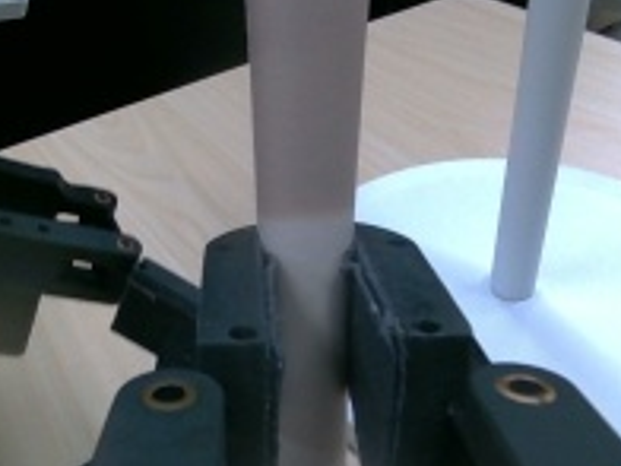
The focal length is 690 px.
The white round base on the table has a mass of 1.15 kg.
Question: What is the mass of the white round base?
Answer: 1.15 kg

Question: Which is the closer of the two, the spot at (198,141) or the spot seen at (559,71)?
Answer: spot seen at (559,71)

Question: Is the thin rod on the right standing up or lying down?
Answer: Standing upright.

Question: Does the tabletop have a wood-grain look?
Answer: Yes, light wood grain.

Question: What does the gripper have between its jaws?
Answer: It is holding a pale, smooth cylindrical object.

